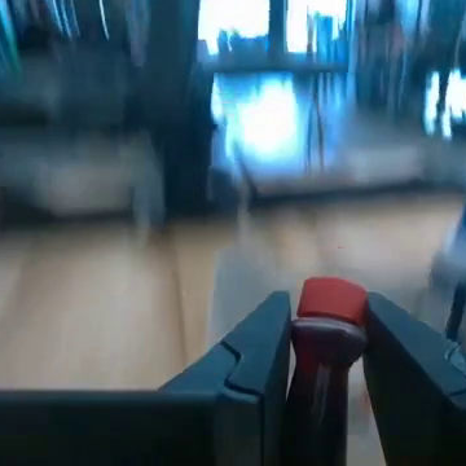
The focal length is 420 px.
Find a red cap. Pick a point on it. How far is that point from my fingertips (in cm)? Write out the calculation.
Where the fingertips would meet: pixel (334, 307), depth ≈ 10.9 cm
Red cap: pixel (335, 298), depth ≈ 9.4 cm
Forward = object depth − fingertip depth = 9.4 − 10.9 = -1.5 cm
Right of the fingertips ≈ -0.1 cm
Down from the fingertips ≈ -0.4 cm
Distance = √(forward² + right² + down²) = √((-1.5)² + (-0.1)² + (-0.4)²) = 1.6 cm
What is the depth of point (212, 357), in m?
0.069
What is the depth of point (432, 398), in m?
0.063
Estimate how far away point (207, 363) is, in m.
0.067
